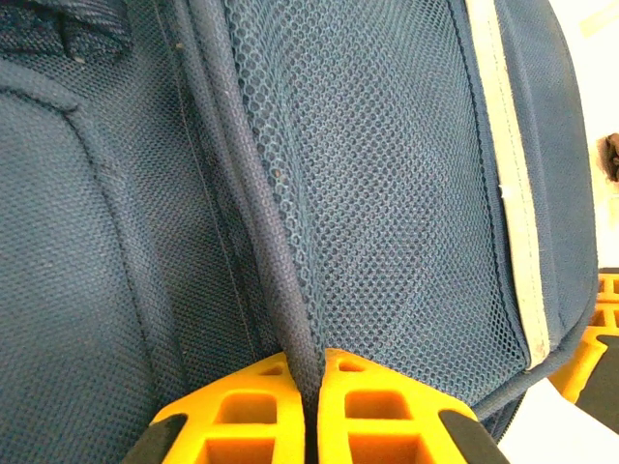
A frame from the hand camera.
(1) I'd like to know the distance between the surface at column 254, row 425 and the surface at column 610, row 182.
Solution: I get 51.9 centimetres.
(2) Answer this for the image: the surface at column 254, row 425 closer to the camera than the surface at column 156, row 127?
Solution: Yes
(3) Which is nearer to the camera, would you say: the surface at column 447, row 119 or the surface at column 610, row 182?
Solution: Should be the surface at column 447, row 119.
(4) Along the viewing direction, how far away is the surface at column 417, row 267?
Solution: The surface at column 417, row 267 sits about 10.6 centimetres away.
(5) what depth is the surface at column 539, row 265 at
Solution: Approximately 12.7 centimetres.
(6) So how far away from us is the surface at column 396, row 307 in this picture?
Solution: Looks like 10.1 centimetres.
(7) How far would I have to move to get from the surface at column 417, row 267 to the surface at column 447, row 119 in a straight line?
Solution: I'd say 4.8 centimetres.
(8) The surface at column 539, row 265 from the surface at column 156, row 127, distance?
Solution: Roughly 12.9 centimetres.
